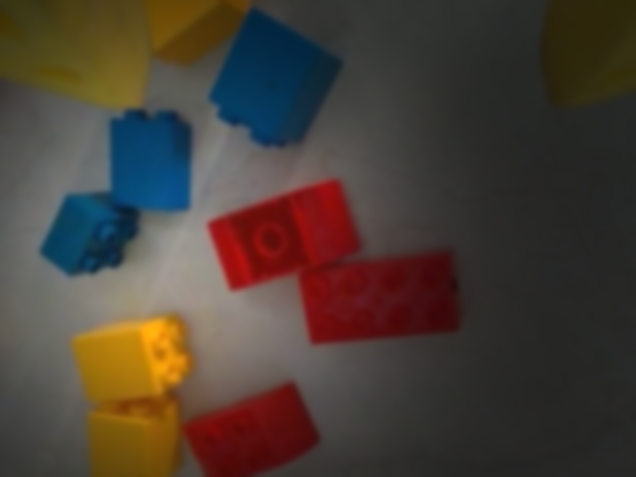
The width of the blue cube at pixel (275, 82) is 4 centimetres.
